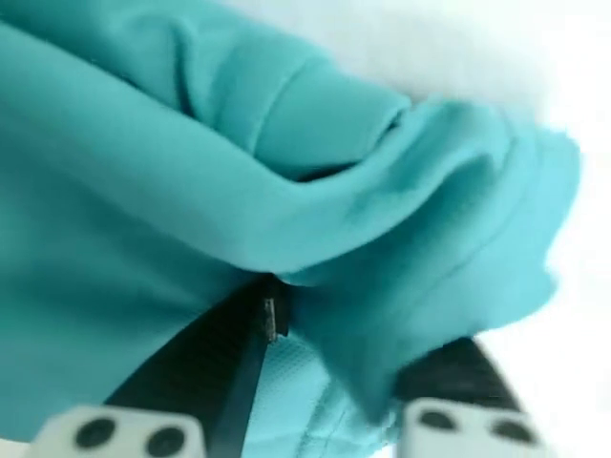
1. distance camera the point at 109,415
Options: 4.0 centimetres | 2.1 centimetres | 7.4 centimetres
7.4 centimetres
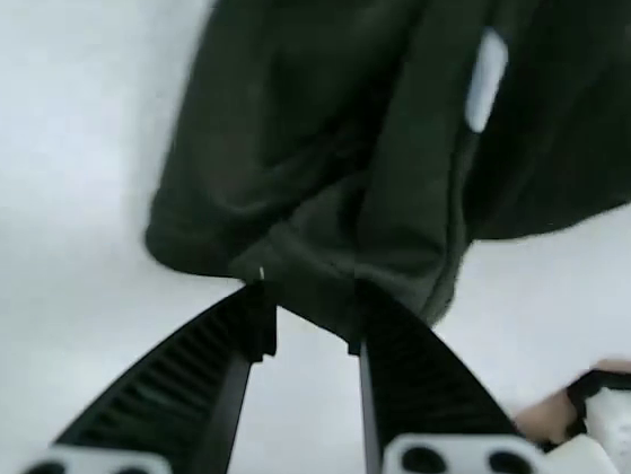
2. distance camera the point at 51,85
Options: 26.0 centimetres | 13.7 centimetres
13.7 centimetres
